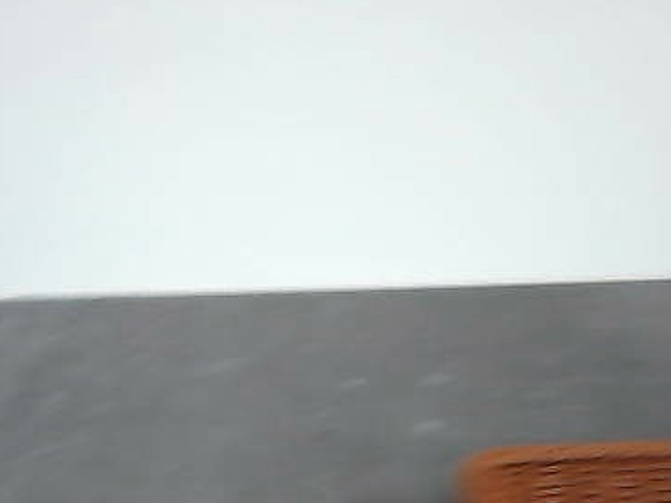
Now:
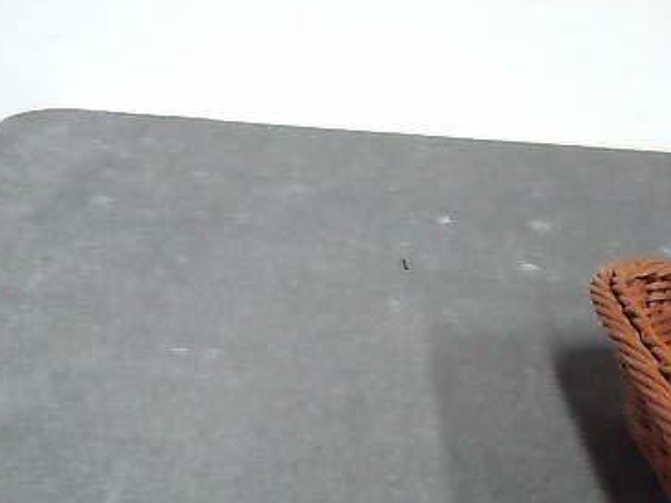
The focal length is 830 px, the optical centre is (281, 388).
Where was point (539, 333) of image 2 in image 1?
[435, 496]
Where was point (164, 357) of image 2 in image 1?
out of view
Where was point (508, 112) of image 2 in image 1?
[403, 266]
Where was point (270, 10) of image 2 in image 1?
[186, 203]
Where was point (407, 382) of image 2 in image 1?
out of view
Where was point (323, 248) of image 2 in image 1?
[251, 428]
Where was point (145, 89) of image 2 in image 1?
[83, 276]
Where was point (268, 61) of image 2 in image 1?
[190, 244]
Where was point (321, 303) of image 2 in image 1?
[252, 488]
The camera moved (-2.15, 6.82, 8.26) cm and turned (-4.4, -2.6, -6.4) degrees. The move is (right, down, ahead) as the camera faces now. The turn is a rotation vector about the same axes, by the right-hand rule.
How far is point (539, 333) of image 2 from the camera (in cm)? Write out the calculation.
Match in image 1: (435, 496)
Lens distortion: small
Without the rotation = (435, 496) rotated by (4.4, 2.6, 6.4) degrees = (463, 451)
Shift in y = 451 - 333 = 118 px
Pixels from centre = 451 - 388 = 63 px
Depth = (focal length * move down - pixels from centre * move ahead) / shift = (830 * 6.82 - 63 * 8.26) / 118 = (5660.6 - 520.38) / 118 = 5140.22 / 118 = 43.6 cm
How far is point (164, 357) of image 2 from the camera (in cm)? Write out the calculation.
Match in image 1: out of view, so can't triangulate
Estimated depth: about 40.1 cm
